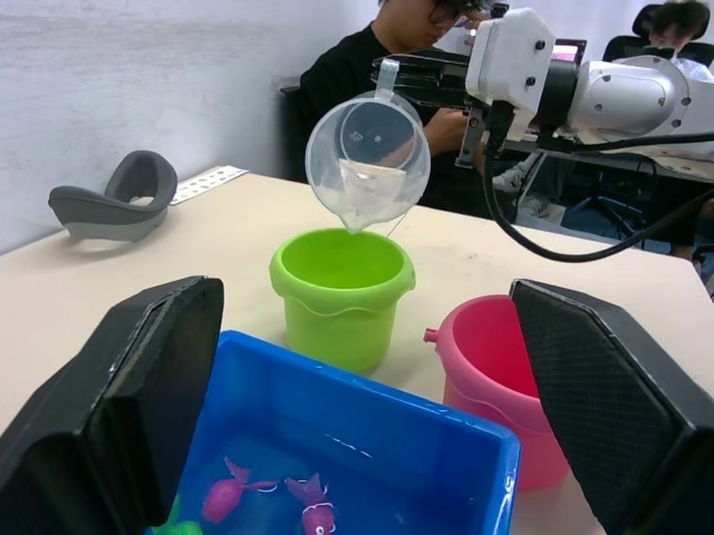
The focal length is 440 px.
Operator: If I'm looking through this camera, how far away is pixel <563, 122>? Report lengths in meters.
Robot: 0.28 m
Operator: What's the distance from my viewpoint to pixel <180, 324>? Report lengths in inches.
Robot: 3 in
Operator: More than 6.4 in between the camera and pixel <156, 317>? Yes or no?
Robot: No
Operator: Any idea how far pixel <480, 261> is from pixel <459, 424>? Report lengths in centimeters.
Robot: 30 cm
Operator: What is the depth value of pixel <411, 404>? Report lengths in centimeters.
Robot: 22 cm
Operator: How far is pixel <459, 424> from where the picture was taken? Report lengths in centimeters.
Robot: 21 cm
